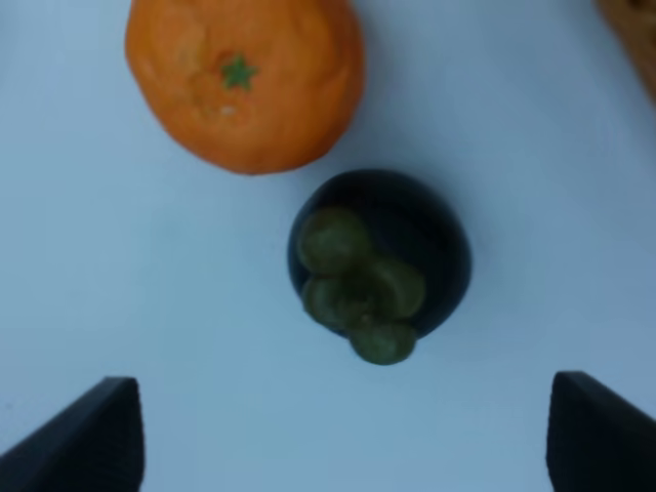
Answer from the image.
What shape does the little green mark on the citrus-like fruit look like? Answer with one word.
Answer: Star
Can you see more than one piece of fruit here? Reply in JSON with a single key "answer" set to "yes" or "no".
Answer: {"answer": "yes"}
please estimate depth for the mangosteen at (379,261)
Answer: 7.4 inches.
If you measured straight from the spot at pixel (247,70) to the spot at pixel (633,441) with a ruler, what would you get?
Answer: 5.2 inches.
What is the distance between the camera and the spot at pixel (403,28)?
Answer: 8.6 inches.
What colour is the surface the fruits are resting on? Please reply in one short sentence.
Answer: The surface is a pale bluish white.
